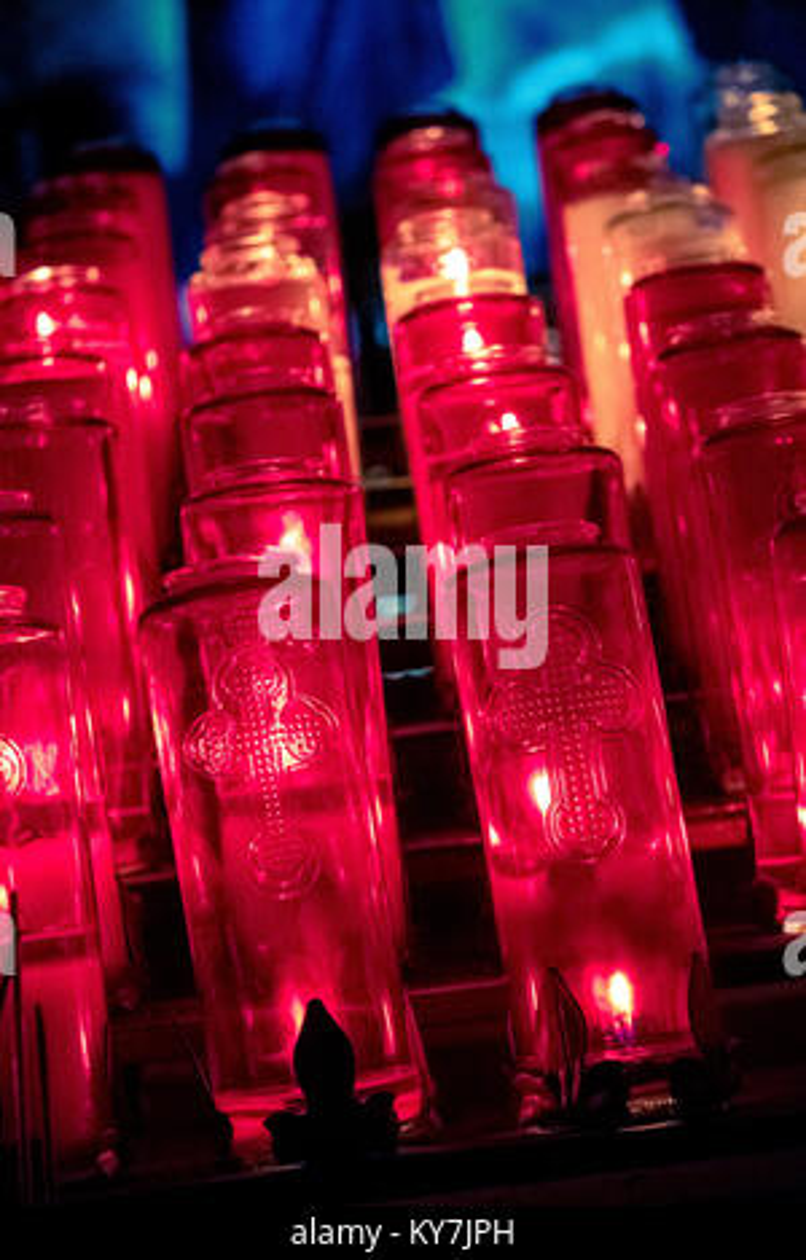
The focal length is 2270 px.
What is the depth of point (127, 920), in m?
0.85
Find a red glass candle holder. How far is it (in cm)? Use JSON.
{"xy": [576, 772], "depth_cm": 76.8}
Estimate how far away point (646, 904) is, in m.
0.76
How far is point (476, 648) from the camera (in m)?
0.78
